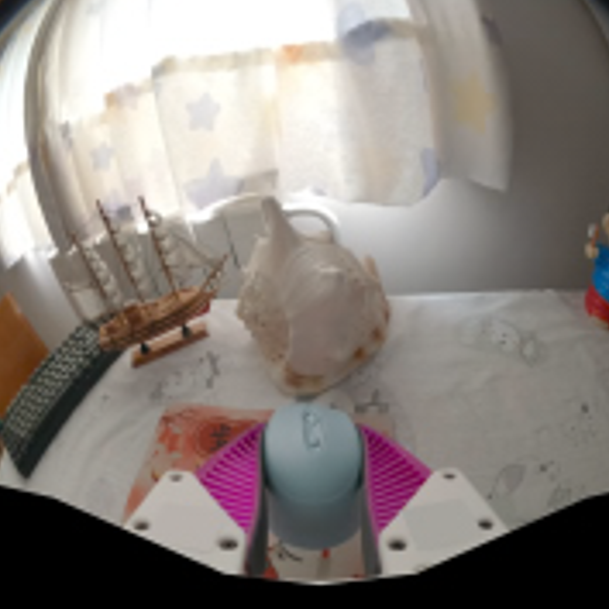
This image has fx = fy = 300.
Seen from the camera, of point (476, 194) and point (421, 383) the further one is point (476, 194).
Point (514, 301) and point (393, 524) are 43.5 cm apart.
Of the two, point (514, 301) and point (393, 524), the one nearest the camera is point (393, 524).
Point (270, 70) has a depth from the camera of 45.0 cm.
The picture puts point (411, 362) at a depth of 33.3 cm.
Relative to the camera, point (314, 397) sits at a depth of 31.5 cm.
